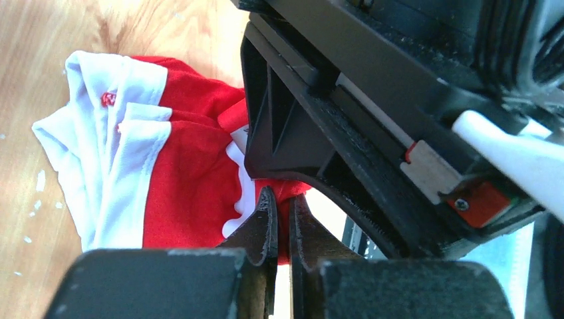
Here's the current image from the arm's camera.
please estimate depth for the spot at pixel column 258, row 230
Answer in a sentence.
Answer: The camera is separated from the spot at pixel column 258, row 230 by 9.2 cm.
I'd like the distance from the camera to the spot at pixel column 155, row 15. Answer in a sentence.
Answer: The spot at pixel column 155, row 15 sits 15.7 cm from the camera.
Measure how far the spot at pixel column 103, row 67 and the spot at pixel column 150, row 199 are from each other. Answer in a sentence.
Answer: In the real scene, the spot at pixel column 103, row 67 and the spot at pixel column 150, row 199 are separated by 6.7 cm, point to point.
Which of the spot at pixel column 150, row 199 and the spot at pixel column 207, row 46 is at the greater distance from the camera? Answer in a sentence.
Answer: Of the spot at pixel column 150, row 199 and the spot at pixel column 207, row 46, the one with the larger depth is the spot at pixel column 207, row 46.
